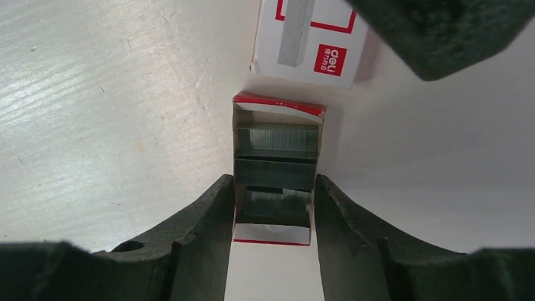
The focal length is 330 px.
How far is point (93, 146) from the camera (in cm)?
16.2
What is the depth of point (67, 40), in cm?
14.1
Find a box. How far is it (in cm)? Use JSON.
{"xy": [311, 29], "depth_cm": 11.2}
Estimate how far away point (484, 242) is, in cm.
15.1
